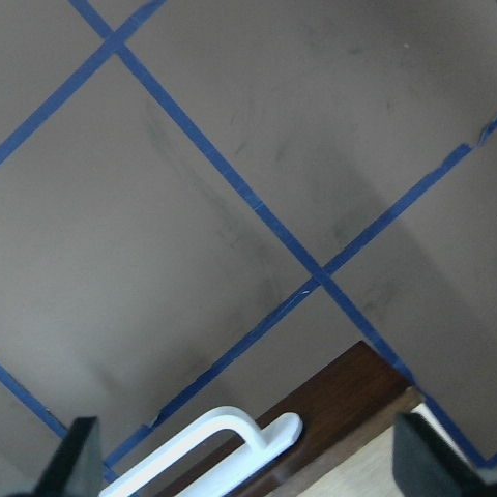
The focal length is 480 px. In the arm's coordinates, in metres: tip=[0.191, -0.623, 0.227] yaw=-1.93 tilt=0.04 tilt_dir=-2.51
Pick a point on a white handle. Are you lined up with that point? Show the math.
White handle: at (268, 442)
Where the gripper would land: (212, 287)
Offset right in the image: about 0.022 m
Offset up in the image: about -0.054 m
Image right, in the arm's axes = (cos(yaw), sin(yaw)) = (cos(-1.93), sin(-1.93)) = (-0.352, -0.936)
Image up, in the arm's axes = (-sin(yaw), cos(yaw)) = (0.936, -0.352)
Move = offset right * image right + offset up * image up = 0.022 * (-0.352, -0.936) + (-0.054) * (0.936, -0.352) = (-0.058, -0.002) m
New position = tip + move = (0.191, -0.623) + (-0.058, -0.002) = (0.133, -0.625) m
Distance to move = sqrt((-0.058)^2 + (-0.002)^2) = 0.058 m
Lined up (within 0.02 m)? 0.058 >= 0.02, so no
